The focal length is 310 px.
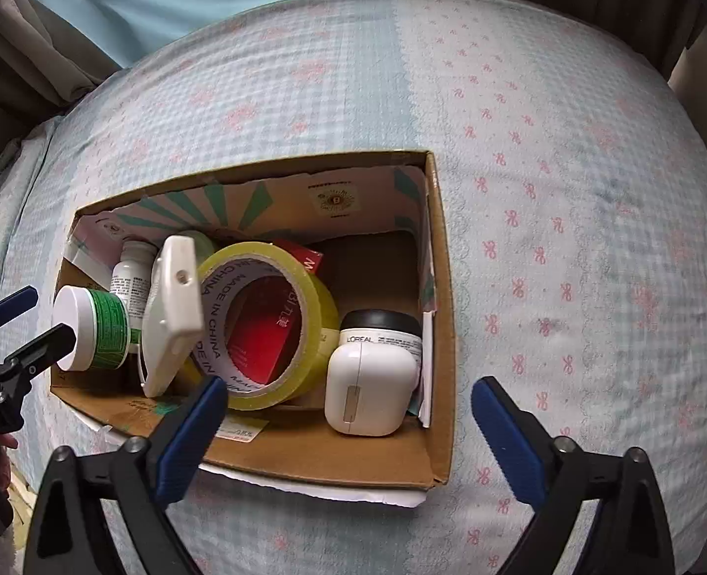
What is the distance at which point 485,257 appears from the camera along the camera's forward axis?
8.72 inches

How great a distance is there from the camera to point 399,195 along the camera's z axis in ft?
0.588

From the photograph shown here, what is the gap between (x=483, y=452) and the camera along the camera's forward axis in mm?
189

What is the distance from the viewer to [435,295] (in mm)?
133

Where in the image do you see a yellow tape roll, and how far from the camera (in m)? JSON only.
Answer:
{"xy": [268, 323], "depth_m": 0.196}

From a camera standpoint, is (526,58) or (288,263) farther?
(526,58)

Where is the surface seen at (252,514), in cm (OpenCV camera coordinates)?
(-8.5, 19.3, 19.7)

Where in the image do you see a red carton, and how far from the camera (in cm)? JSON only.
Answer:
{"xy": [263, 348], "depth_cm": 19.2}

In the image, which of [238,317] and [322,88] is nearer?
[238,317]

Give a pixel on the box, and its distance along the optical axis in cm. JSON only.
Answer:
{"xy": [439, 303], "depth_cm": 13.0}

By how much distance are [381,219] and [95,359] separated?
0.236 meters

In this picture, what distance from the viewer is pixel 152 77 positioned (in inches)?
14.86

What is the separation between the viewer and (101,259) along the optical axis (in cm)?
21.8

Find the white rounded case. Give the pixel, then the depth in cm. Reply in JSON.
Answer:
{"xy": [369, 390], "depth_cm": 15.3}

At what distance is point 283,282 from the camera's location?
19.9 cm

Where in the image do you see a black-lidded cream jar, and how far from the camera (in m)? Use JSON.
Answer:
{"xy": [381, 333], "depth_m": 0.160}

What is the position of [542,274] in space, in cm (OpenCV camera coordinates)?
(15.2, -1.1, 21.2)

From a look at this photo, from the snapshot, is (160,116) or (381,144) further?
(160,116)

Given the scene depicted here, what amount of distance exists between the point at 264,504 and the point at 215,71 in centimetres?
53.7

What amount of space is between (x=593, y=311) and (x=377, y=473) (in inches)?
8.40

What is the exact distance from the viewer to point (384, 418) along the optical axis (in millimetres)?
156

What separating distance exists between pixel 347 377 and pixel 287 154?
0.220 meters
